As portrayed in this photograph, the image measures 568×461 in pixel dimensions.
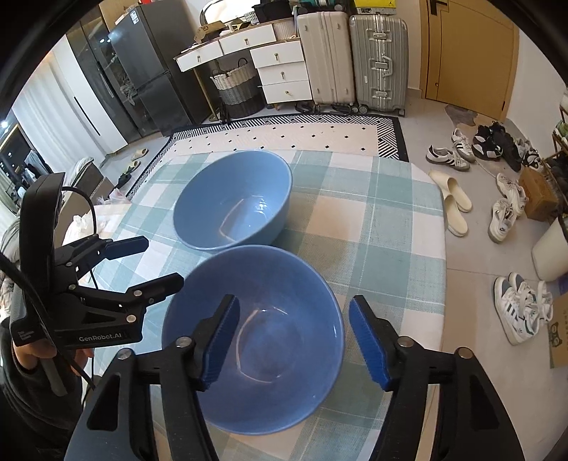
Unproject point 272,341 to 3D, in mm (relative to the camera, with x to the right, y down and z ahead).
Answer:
(-22, 98, 207)

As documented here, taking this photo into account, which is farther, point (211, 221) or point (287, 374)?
point (211, 221)

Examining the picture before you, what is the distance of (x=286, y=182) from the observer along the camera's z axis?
0.234 metres

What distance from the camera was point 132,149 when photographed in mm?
1845

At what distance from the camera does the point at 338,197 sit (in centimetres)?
29.8

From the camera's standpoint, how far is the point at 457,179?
765 mm

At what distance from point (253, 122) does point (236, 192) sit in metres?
1.313

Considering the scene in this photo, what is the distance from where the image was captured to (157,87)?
46.05 inches

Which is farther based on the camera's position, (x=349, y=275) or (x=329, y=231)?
(x=329, y=231)

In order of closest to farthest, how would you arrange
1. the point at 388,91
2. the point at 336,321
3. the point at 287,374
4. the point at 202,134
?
the point at 336,321
the point at 287,374
the point at 388,91
the point at 202,134

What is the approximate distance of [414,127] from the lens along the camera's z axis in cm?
100.6

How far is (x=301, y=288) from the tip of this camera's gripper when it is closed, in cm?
5.6

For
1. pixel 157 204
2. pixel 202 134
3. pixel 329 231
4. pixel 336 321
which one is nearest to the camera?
pixel 336 321

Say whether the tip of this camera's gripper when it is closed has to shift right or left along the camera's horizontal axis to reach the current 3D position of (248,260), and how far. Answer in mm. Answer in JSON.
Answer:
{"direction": "left", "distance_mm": 40}

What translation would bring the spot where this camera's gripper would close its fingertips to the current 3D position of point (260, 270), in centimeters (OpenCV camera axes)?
(-3.1, -1.4, 6.3)

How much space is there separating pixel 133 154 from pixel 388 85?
2430mm

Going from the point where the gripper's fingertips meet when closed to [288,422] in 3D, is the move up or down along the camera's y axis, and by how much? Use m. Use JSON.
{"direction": "down", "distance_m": 0.085}

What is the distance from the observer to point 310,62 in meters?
0.952

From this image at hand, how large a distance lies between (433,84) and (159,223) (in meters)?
1.996

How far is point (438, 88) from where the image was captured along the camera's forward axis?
3.657ft

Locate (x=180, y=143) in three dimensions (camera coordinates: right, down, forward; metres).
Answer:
(-0.915, -0.822, 1.460)

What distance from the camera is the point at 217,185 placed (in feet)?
0.917

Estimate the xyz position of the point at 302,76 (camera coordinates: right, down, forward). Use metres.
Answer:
(0.052, -1.052, 1.057)

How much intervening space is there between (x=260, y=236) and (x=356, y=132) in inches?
42.73

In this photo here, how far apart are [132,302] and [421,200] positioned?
33.7cm

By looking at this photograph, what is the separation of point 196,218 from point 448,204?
84.9 cm
